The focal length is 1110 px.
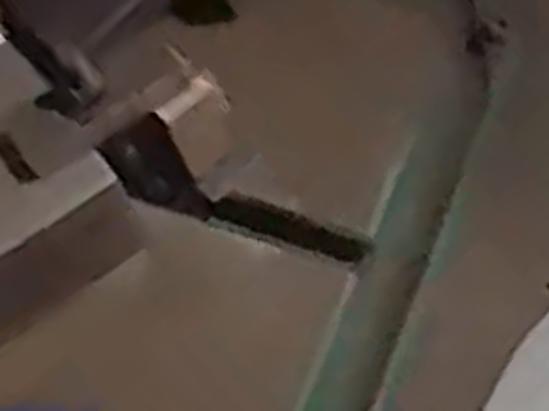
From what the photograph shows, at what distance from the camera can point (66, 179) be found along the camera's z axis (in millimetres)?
528

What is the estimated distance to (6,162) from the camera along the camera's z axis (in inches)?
21.04

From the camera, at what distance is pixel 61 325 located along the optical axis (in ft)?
1.88

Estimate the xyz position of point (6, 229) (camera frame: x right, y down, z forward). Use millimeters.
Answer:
(-115, 10, 524)

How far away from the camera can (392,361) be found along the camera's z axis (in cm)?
59.0

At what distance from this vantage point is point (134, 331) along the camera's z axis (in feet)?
1.91

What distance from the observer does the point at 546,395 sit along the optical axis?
1.943 ft

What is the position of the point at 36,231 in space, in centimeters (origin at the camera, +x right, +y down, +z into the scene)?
(-10.3, 1.1, 52.6)

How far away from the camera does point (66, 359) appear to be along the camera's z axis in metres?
0.57

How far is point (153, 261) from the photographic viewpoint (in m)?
0.58

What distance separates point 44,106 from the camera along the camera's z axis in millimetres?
527

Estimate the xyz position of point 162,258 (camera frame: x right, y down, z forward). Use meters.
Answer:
(-0.054, 0.026, 0.576)
